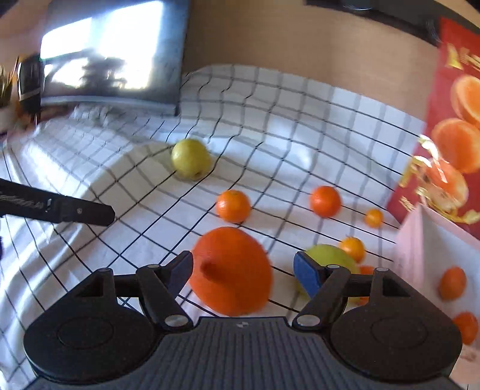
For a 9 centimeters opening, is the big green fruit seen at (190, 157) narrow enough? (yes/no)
yes
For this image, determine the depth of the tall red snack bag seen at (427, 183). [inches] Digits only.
9.8
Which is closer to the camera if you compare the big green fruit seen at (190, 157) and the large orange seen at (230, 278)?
large orange
